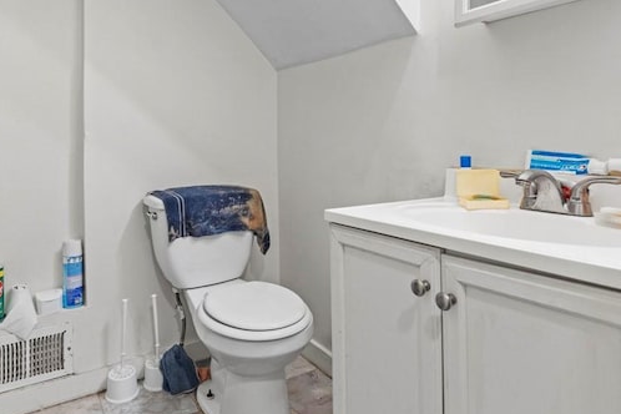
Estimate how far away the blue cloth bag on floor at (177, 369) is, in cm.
168.8
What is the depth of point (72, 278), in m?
1.672
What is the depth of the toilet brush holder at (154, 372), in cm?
170.5
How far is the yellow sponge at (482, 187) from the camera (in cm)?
114.5
